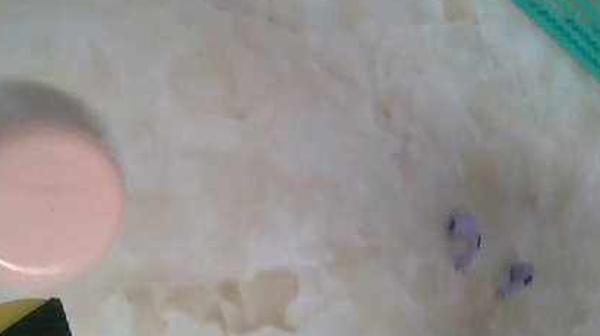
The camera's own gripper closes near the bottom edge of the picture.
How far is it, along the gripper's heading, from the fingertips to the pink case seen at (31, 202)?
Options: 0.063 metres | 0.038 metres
0.063 metres
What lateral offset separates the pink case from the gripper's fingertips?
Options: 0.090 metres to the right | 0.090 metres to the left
0.090 metres to the left
